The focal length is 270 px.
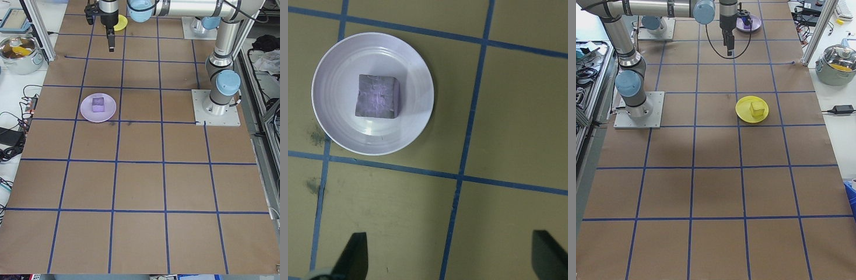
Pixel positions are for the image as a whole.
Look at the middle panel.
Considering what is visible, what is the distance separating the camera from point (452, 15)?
453 mm

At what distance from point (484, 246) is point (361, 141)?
298 mm

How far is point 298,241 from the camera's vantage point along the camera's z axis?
49.7 cm

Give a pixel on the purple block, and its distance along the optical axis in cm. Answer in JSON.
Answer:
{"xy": [377, 96], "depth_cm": 40.4}

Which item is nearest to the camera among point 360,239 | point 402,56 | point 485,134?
point 360,239

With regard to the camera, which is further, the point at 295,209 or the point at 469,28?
the point at 295,209

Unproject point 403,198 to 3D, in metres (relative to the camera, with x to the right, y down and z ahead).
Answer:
(-0.045, 0.106, 0.491)

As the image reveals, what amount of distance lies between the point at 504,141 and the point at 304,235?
1.325ft

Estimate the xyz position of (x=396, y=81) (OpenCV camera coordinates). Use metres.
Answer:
(-0.049, -0.092, 0.424)

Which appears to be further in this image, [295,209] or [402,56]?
[295,209]

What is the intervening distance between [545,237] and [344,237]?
440 millimetres

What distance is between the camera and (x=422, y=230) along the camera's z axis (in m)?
0.499

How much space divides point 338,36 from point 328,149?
19.4 cm

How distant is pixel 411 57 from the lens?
444 millimetres

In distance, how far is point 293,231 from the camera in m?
0.494

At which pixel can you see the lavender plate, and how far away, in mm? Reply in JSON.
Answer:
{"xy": [408, 125], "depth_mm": 466}

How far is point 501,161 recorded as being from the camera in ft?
1.593

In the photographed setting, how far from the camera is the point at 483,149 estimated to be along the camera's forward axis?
1.582 ft

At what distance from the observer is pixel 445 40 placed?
45.8 centimetres
